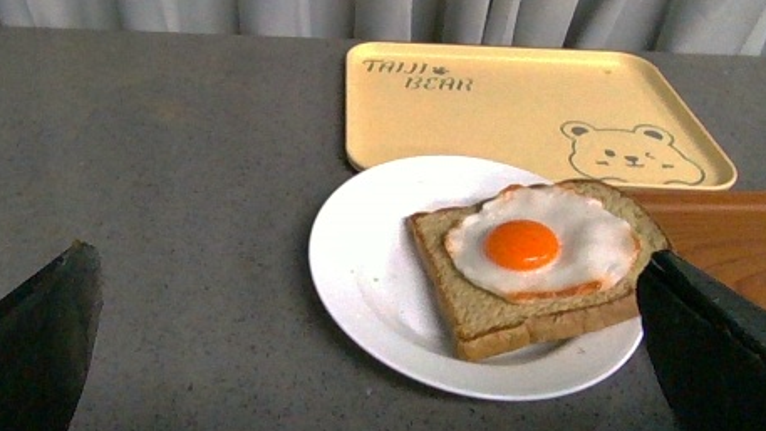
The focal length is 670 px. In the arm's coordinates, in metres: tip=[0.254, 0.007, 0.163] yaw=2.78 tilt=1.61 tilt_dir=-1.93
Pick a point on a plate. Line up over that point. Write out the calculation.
Plate: at (366, 260)
Where the gripper would land: below the image
Offset right in the image ≈ 0.038 m
Offset up in the image ≈ 0.255 m
Image right, in the arm's axes = (cos(yaw), sin(yaw)) = (cos(2.78), sin(2.78)) = (-0.935, 0.354)
Image up, in the arm's axes = (-sin(yaw), cos(yaw)) = (-0.354, -0.935)
Move = offset right × image right + offset up × image up = 0.038 × (-0.935, 0.354) + 0.255 × (-0.354, -0.935) = (-0.126, -0.225) m
New position = tip + move = (0.254, 0.007) + (-0.126, -0.225) = (0.128, -0.218) m
Length of the move = √((-0.126)² + (-0.225)²) = 0.258 m
Lined up already (within 0.02 m)? 0.258 ≥ 0.02, so no
